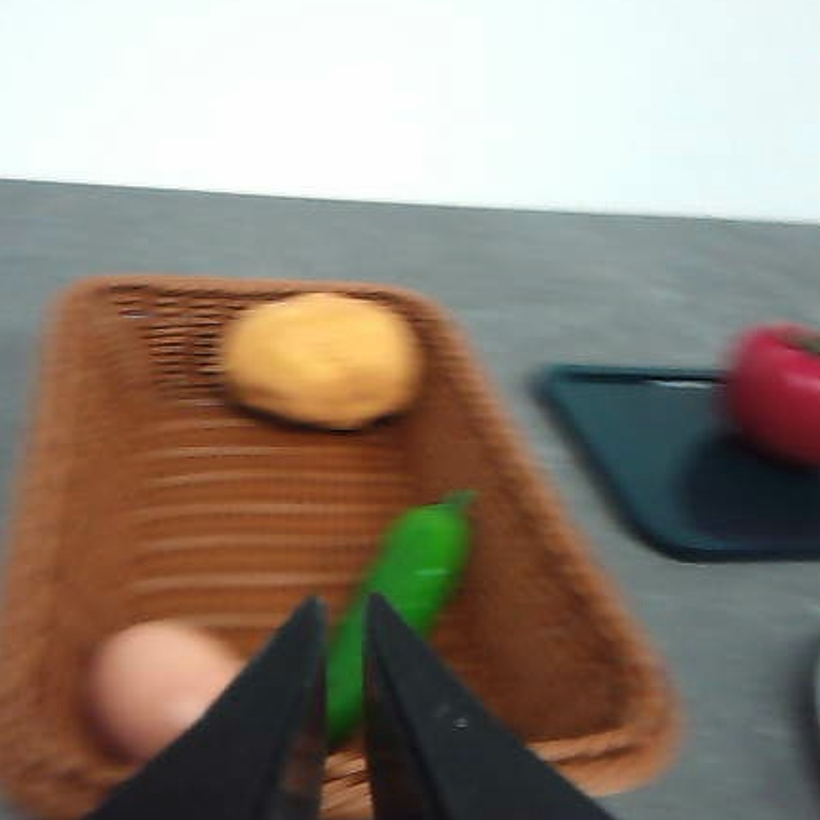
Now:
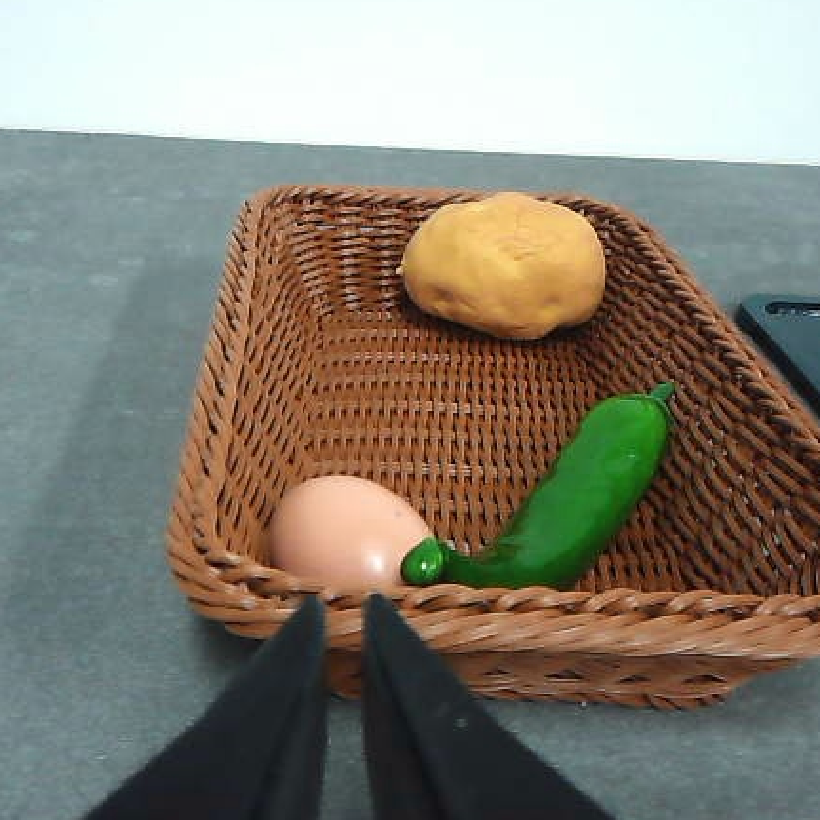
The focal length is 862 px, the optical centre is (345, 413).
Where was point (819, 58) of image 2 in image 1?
[611, 120]
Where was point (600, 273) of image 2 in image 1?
[412, 368]
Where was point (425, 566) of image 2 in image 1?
hidden
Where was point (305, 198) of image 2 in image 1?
[121, 289]
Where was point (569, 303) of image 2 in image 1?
[384, 397]
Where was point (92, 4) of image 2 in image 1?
out of view
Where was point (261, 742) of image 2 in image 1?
on the gripper
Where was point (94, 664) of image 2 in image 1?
out of view
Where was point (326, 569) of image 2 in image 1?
[143, 731]
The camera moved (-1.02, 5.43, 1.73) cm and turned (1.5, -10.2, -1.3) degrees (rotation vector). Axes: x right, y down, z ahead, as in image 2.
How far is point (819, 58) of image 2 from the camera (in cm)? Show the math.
In image 1: (611, 120)
Lens distortion: small
With the camera's turn undone = (611, 120) rotated by (-1.5, 10.2, 1.3) degrees = (795, 132)
Parallax in y = 132 - 58 = 74 px
Pixels from centre = 132 - 413 = -281 px
Depth = (focal length × move down - pixels from centre × move ahead) / parallax = (862 × 5.43 - (-281) × 1.73) / 74 = (4680.66 - (-486.13)) / 74 = 5166.79 / 74 = 69.8 cm
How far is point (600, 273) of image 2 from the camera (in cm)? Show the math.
In image 1: (412, 368)
Lens distortion: small
With the camera's turn undone = (412, 368) rotated by (-1.5, 10.2, 1.3) degrees = (571, 393)
Parallax in y = 393 - 273 = 120 px
Pixels from centre = 393 - 413 = -20 px
Depth = (focal length × move down - pixels from centre × move ahead) / parallax = (862 × 5.43 - (-20) × 1.73) / 120 = (4680.66 - (-34.6)) / 120 = 4715.26 / 120 = 39.3 cm
